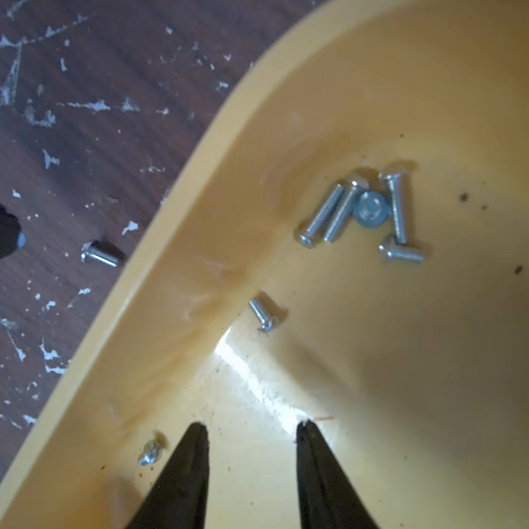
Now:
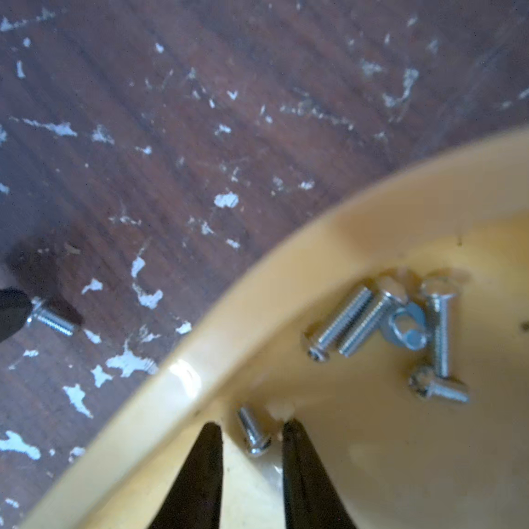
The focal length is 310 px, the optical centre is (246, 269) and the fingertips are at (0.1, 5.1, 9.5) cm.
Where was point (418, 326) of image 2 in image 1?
[380, 207]
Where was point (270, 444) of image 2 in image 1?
[275, 324]
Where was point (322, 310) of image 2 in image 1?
[308, 210]
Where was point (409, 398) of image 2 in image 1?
[381, 267]
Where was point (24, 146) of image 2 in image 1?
[69, 124]
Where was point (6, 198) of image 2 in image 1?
[57, 168]
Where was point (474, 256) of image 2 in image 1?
[416, 145]
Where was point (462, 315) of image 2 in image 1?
[413, 195]
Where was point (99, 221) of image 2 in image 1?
[132, 174]
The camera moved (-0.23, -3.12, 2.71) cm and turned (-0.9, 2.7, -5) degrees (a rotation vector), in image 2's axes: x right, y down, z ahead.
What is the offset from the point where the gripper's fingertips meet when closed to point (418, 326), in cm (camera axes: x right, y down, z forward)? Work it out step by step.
Match in image 1: (380, 207)
Lens distortion: small, but non-square pixels can throw off triangulation
Estimated depth ≈ 8.1 cm
Right of the camera = (x − centre x) × depth / focal length = (418 − 246) × 8.1 / 310 = 4.5 cm
Down from the camera = (y − centre y) × depth / focal length = (326 − 269) × 8.1 / 310 = 1.5 cm
Offset = (right, down, depth) − fingertips = (4.5, 1.5, 8.1) − (0.1, 5.1, 9.5) = (4.4, -3.6, -1.4) cm
If I closed now, would that point be between the fingertips? no
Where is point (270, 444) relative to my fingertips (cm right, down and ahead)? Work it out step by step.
Match in image 1: (275, 324)
Lens distortion: small
With the camera's turn undone = (275, 324) rotated by (0.9, -2.7, 5) degrees = (256, 321)
Parallax in y = 321 − 444 = -123 px
Pixels from centre = 321 − 269 = 52 px
Depth = (focal length × move down − pixels from centre × move ahead) / parallax = (310 × (-3.12) − 52 × 2.71) / (-123) = (-967.2 − 140.92) / (-123) = -1108.12 / (-123) = 9.0 cm
Right of the camera ≈ 0.7 cm
Down from the camera ≈ 4.7 cm
Offset = (right, down, depth) − fingertips = (0.7, 4.7, 9.0) − (0.1, 5.1, 9.5) = (0.6, -0.4, -0.5) cm
If I closed now, would that point be between the fingertips? yes
